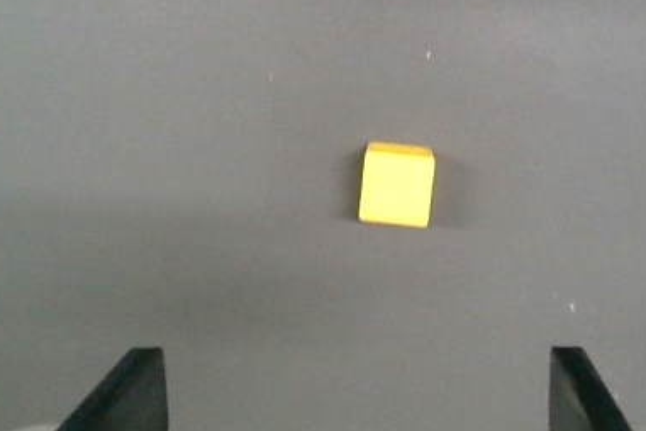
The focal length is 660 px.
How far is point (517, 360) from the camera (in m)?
0.539
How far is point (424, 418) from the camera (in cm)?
54.5
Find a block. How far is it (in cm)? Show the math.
Location: (397, 185)
Edge pixels: (358, 180), (437, 189)
Size in pixels = sqrt((437 - 358)**2 + (189 - 180)**2) = 80 px
Actual size ~ 5.7 cm
Distance from the camera = focal length * actual size / size in pixels = 660 * 5.7 / 80 = 47.0 cm
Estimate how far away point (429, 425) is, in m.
0.546
